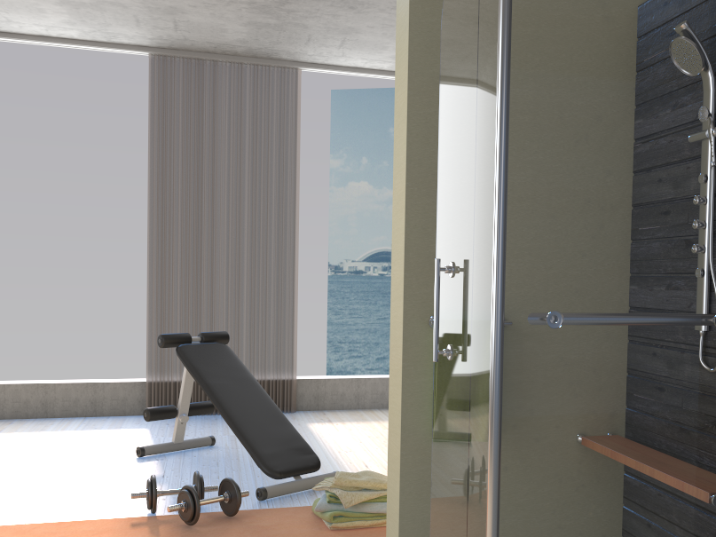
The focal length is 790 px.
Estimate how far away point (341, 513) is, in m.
3.57
